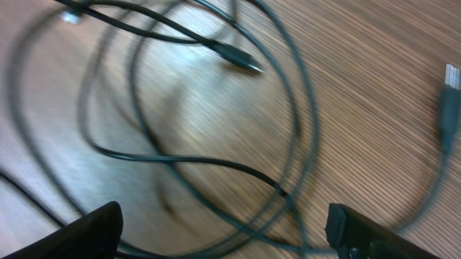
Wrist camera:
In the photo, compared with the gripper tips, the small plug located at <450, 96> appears higher.
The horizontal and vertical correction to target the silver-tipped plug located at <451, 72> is 0.134 m to the right and 0.044 m up.
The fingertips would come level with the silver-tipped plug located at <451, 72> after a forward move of 0.070 m.
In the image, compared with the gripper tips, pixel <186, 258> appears lower.
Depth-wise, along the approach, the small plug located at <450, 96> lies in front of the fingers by 0.054 m.
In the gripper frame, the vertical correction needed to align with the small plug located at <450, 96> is 0.034 m up.
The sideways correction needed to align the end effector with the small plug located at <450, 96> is 0.124 m to the right.
